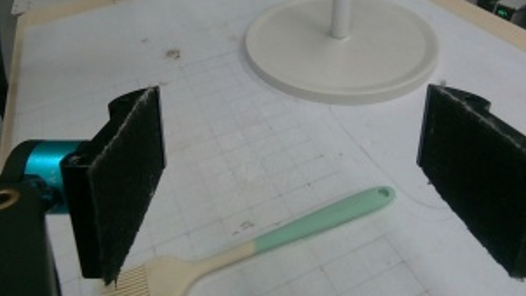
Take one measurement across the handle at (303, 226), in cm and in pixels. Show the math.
True size: about 10.4 cm
Opposite edges: (255, 245), (393, 191)
Apparent size = sqrt((393 - 255)^2 + (245 - 191)^2) = 148 px
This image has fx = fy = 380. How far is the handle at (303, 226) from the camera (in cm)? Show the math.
Depth = focal length * true size / apparent size = 380 * 10.4 / 148 = 26.7 cm
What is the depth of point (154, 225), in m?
0.266
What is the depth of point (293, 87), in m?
0.359
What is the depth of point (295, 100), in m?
0.359
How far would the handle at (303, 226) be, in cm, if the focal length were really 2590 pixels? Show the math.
Depth = focal length * true size / apparent size = 2590 * 10.4 / 148 = 182.0 cm
